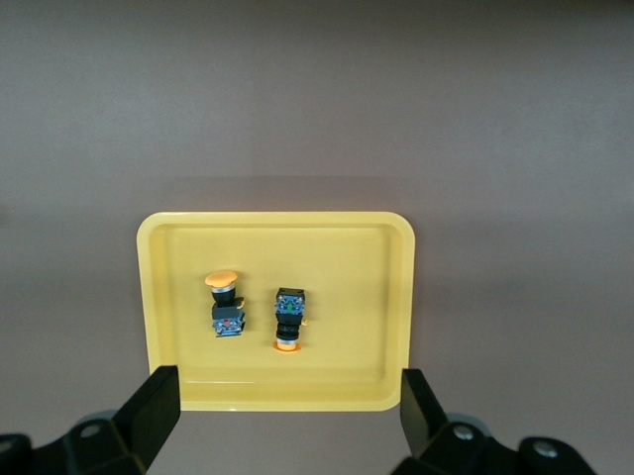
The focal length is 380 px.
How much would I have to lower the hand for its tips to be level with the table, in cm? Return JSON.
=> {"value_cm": 32.7}
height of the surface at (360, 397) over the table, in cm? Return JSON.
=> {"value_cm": 1.7}
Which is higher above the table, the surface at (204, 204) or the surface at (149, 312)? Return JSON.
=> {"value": "surface at (149, 312)"}
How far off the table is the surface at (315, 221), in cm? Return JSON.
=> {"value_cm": 2.6}
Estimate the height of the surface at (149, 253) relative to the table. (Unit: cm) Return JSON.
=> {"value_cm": 3.0}
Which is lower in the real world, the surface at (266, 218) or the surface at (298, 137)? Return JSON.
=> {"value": "surface at (298, 137)"}
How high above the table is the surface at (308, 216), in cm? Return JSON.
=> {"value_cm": 2.7}
